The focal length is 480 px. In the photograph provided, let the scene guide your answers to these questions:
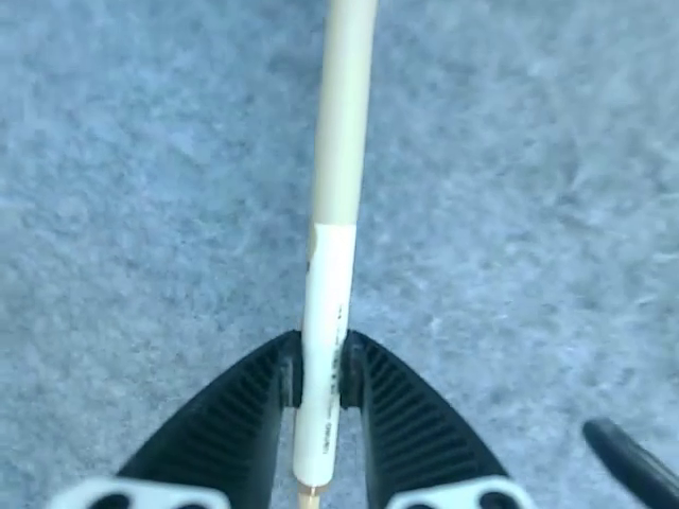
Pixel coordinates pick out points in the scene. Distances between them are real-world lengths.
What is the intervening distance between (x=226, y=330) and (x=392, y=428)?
82mm

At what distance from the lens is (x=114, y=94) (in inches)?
5.33

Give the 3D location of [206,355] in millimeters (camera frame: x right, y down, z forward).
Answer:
(-49, 34, 163)

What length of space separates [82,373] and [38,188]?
0.214ft

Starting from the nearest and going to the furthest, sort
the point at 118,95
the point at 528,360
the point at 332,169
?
the point at 332,169 < the point at 118,95 < the point at 528,360

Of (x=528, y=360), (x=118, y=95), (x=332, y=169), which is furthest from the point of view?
(x=528, y=360)

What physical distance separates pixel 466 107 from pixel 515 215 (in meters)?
0.035

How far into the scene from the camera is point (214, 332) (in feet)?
0.523

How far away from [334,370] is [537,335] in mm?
70

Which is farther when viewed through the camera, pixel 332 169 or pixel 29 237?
pixel 29 237

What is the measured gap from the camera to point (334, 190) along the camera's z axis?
0.114m

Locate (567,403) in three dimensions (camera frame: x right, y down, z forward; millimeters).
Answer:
(72, 50, 161)

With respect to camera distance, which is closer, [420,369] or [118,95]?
[118,95]

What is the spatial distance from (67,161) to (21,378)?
0.082m

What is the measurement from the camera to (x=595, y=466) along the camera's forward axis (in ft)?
0.553

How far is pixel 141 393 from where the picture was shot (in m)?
0.169

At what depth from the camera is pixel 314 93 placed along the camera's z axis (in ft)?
0.437

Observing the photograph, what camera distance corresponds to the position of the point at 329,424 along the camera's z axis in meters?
0.129

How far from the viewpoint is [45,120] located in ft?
0.455

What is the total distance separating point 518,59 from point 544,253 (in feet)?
0.185

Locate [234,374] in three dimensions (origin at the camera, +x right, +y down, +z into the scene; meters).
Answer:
(-0.026, 0.027, 0.108)

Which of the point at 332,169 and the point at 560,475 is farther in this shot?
the point at 560,475

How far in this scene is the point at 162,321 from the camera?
159 millimetres
